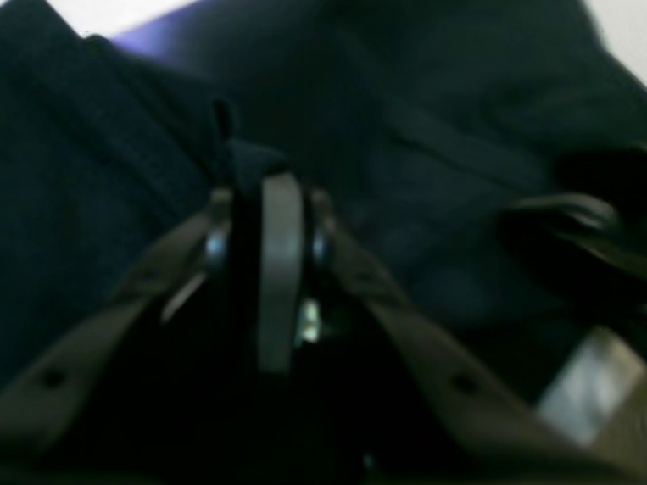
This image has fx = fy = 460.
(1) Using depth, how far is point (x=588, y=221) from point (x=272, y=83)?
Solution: 13.0 cm
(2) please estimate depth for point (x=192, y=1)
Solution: 16.7 cm
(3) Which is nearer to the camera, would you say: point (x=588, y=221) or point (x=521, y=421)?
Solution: point (x=521, y=421)
